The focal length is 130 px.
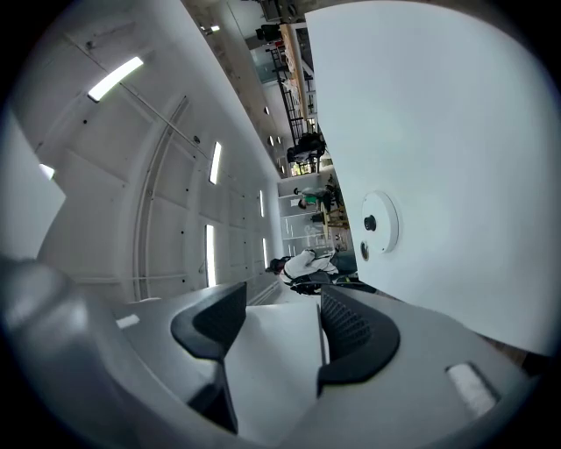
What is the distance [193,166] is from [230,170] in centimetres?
188.2

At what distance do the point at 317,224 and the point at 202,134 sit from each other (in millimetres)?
4956

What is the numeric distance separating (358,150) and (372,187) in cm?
10.7

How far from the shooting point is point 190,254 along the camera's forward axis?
245.1cm

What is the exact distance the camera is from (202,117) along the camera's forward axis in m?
2.79

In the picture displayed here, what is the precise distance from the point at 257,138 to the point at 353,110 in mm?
4516

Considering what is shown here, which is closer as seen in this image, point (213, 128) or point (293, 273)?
point (293, 273)

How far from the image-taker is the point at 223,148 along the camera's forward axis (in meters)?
3.95

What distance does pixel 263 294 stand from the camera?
3815 mm

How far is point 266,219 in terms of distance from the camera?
18.487ft

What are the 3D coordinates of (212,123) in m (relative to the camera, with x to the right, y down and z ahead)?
(-2.001, -2.749, 3.038)

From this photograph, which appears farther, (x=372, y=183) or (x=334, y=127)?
(x=334, y=127)

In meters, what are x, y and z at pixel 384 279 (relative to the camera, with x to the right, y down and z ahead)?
(0.220, 0.129, 0.235)

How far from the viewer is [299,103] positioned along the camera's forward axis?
4.248 feet

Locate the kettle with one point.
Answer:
[275,368]

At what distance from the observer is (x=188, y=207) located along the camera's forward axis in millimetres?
2562

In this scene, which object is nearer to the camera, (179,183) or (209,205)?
(179,183)

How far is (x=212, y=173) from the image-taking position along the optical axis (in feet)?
7.96
